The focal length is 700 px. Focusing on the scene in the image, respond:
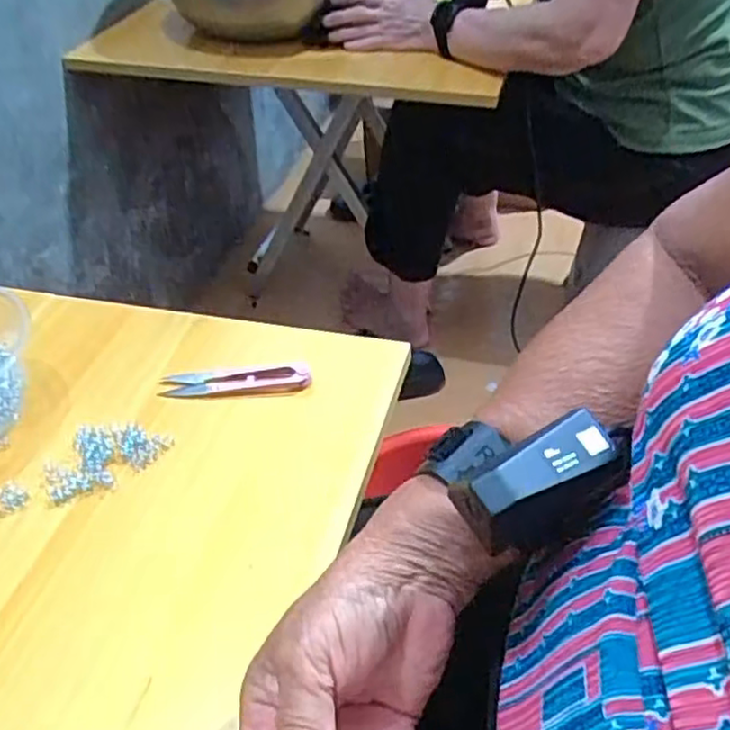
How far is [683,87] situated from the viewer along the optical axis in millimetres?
878

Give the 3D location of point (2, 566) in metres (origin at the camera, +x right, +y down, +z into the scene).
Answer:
(-0.204, 0.114, 0.397)

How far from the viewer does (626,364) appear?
31.2 cm

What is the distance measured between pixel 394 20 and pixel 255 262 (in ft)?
1.727

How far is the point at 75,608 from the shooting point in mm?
379

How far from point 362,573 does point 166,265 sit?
1032 millimetres

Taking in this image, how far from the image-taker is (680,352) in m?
0.231

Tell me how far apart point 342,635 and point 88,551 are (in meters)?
0.196

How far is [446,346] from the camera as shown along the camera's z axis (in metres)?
1.363

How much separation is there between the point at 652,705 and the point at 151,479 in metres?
0.317

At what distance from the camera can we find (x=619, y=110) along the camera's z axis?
910 mm

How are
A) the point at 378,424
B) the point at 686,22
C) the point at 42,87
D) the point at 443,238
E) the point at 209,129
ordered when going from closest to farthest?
the point at 378,424, the point at 686,22, the point at 42,87, the point at 209,129, the point at 443,238

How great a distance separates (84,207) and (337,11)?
0.450 metres

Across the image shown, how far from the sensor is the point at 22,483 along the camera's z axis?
43.4cm

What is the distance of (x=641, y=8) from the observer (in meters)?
0.837

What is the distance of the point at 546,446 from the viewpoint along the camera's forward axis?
0.277m

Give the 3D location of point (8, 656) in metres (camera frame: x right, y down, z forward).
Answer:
(-0.182, 0.149, 0.358)

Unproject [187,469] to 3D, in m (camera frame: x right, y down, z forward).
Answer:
(-0.111, 0.066, 0.441)

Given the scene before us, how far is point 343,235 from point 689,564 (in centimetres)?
147.0

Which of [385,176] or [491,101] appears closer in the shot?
[491,101]

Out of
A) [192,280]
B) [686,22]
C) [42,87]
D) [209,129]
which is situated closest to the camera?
[686,22]

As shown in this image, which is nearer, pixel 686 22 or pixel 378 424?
pixel 378 424

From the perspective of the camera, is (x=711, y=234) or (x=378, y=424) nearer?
(x=711, y=234)
